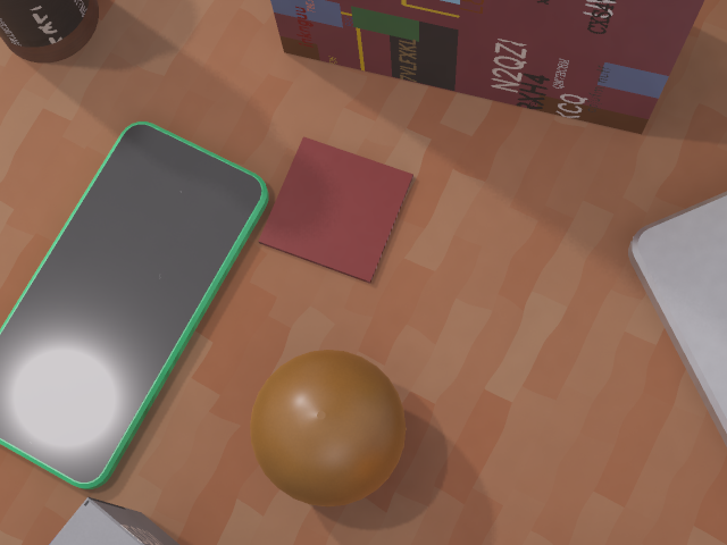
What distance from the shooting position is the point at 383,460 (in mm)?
394

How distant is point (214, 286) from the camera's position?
1.481 ft

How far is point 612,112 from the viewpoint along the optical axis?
0.455 metres

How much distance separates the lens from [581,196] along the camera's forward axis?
0.461m

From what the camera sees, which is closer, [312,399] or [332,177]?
[312,399]

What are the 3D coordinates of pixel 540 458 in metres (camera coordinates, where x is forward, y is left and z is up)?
(0.433, -0.067, -0.071)

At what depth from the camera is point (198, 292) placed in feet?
1.476

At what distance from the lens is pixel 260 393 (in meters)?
0.405

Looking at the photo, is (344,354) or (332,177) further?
(332,177)

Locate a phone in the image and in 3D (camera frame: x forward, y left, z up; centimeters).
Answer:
(114,304), at (45.0, 10.0, -1.3)

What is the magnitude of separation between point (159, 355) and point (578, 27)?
20.1 centimetres

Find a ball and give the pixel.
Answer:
[327, 428]

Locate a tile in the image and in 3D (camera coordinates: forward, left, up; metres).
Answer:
[336, 209], at (0.462, 0.011, 0.026)

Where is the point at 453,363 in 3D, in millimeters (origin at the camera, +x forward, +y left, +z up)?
(445, -35, -36)

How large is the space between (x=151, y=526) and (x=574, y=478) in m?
0.160

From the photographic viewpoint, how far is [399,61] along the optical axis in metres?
0.463

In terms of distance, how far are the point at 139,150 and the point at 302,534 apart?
171mm

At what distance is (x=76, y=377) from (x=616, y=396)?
211 millimetres

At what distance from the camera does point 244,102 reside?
0.481 meters
